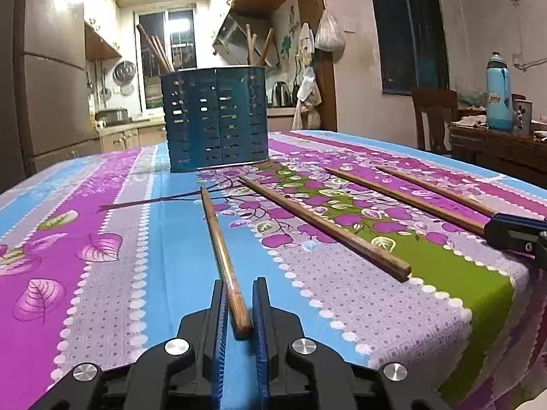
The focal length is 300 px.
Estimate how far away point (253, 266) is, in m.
0.161
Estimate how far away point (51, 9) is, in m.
0.779
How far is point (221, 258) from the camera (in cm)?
16.4
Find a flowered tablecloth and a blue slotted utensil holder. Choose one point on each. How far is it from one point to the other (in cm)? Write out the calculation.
Flowered tablecloth: at (43, 269), depth ≈ 16.8 cm
Blue slotted utensil holder: at (217, 118), depth ≈ 39.0 cm
Difference across the image ≈ 19.3 cm
Depth difference = 39.0 − 16.8 = 22.2 cm
Distance = √(difference across the image² + depth difference²) = √(19.3² + 22.2²) = 29.4 cm
